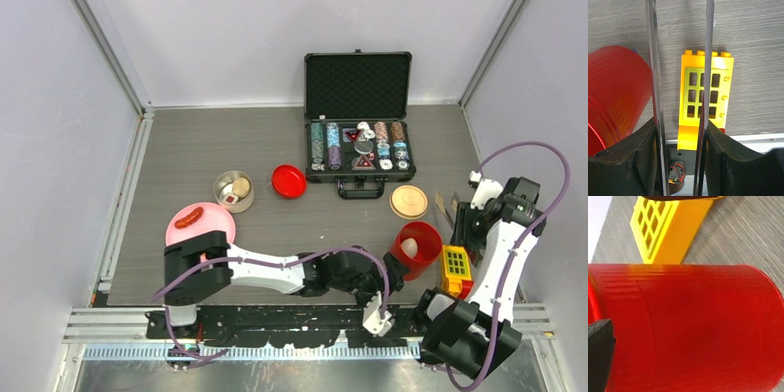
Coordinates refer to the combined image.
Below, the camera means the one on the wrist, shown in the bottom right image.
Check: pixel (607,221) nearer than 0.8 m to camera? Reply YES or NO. YES
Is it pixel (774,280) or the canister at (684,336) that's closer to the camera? The nearer one is the canister at (684,336).
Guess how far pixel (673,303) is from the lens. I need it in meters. Pixel (673,303) sits about 0.20 m away.
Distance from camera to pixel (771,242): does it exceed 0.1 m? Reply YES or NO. YES
